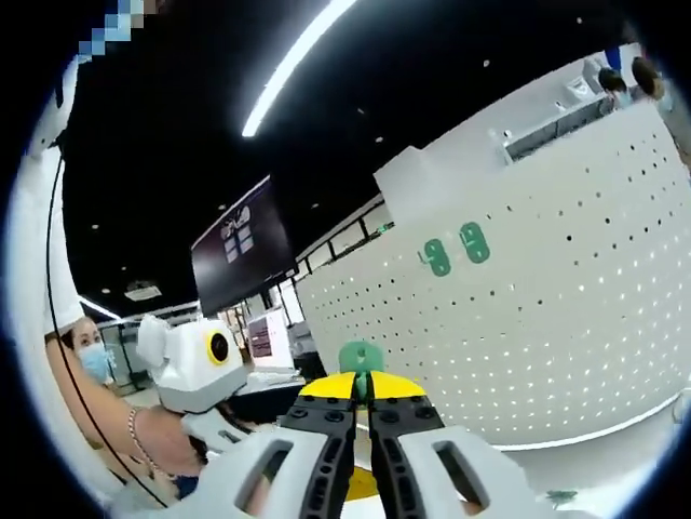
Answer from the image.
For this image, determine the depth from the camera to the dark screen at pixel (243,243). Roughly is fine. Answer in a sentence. It's roughly 0.73 meters from the lens.
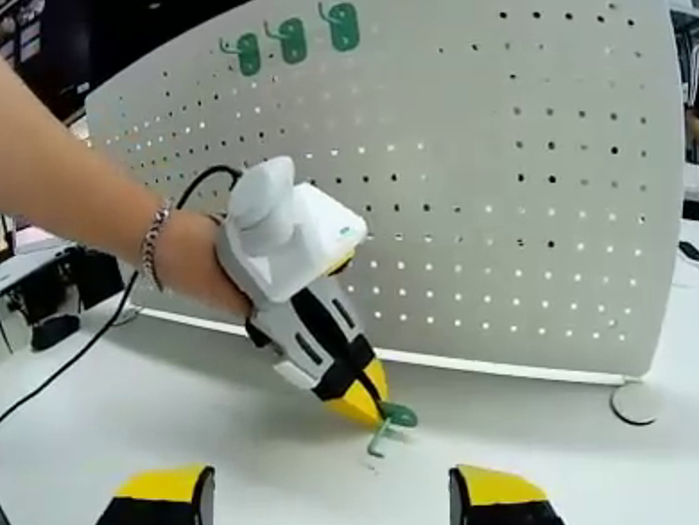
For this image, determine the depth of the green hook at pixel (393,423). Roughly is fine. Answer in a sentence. It's roughly 0.27 meters from the lens.
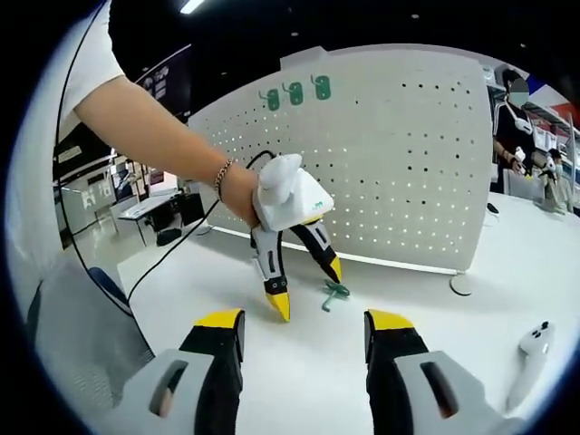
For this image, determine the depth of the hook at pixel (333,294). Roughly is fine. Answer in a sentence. It's roughly 0.28 meters from the lens.
